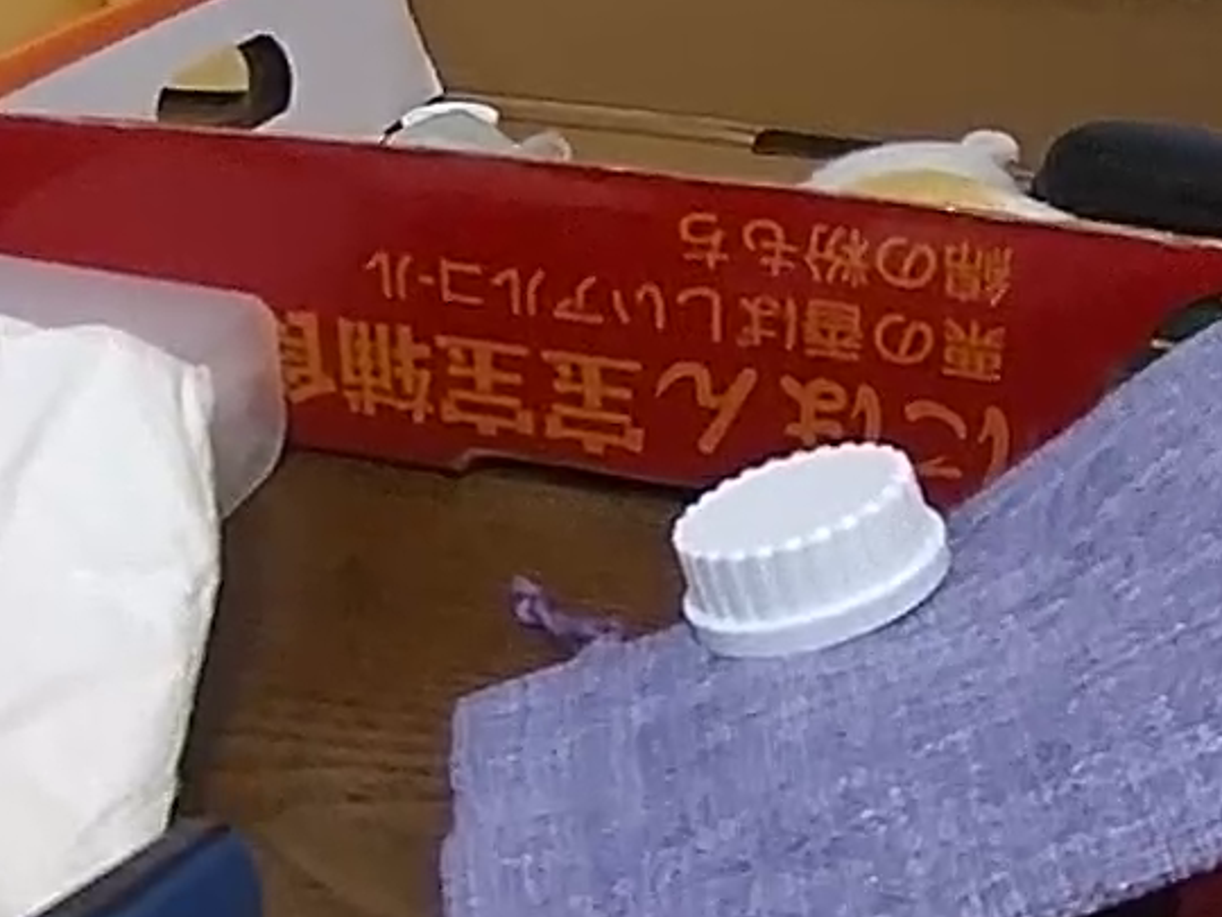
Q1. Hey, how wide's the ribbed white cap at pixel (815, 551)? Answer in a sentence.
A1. The breadth of the ribbed white cap at pixel (815, 551) is about 3.8 centimetres.

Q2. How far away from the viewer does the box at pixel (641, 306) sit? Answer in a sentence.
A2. The box at pixel (641, 306) lies at roughly 30.2 centimetres from the camera.

